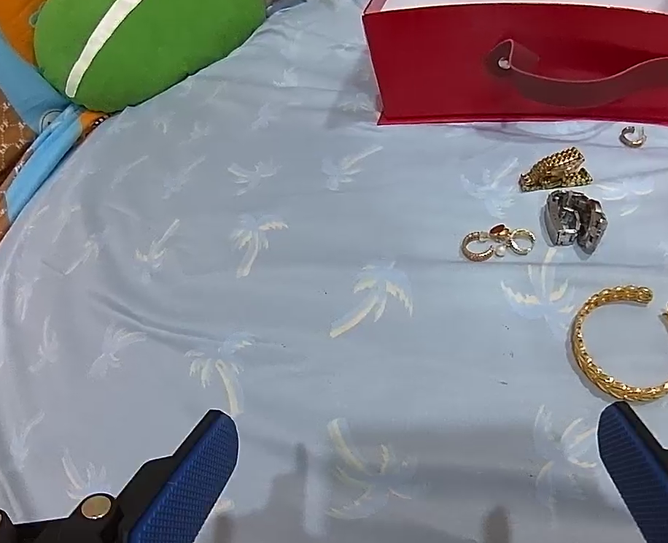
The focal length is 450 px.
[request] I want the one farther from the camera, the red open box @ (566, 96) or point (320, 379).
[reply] The red open box @ (566, 96).
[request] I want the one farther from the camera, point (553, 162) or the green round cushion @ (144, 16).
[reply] The green round cushion @ (144, 16).
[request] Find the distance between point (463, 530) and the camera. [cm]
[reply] Approximately 14.6 cm.
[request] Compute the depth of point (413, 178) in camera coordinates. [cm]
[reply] Approximately 28.7 cm.
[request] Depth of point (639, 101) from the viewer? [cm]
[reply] Approximately 25.4 cm.
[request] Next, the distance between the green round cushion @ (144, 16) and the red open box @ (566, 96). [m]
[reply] Approximately 0.561 m.
